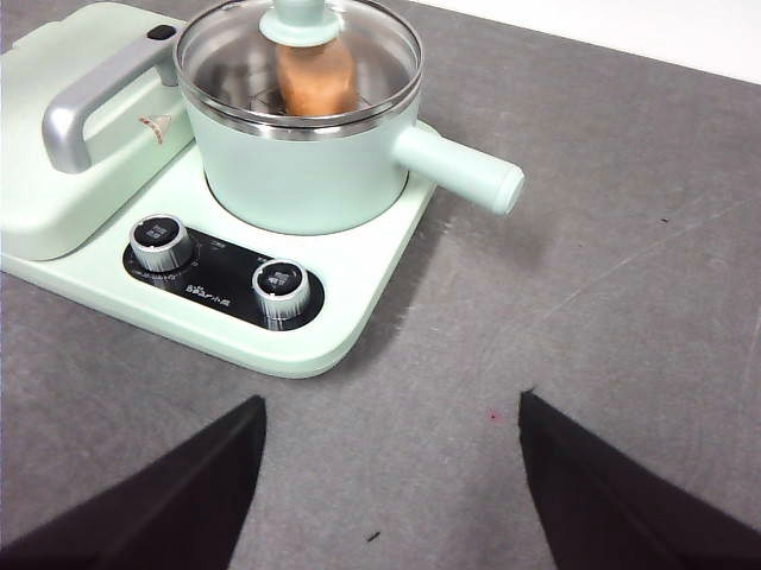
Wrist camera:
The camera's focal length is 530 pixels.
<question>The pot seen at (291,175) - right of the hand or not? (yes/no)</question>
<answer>no</answer>
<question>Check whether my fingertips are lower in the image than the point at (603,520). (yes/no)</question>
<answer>no</answer>
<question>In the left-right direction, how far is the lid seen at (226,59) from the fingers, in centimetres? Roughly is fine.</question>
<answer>11 centimetres left</answer>
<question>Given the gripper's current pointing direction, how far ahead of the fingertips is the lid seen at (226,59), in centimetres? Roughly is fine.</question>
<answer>29 centimetres</answer>
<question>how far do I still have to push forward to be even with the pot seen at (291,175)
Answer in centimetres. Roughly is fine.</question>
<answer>22 centimetres</answer>
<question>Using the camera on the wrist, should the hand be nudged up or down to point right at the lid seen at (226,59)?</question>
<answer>up</answer>
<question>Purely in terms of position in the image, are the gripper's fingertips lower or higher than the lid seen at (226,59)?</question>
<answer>lower</answer>
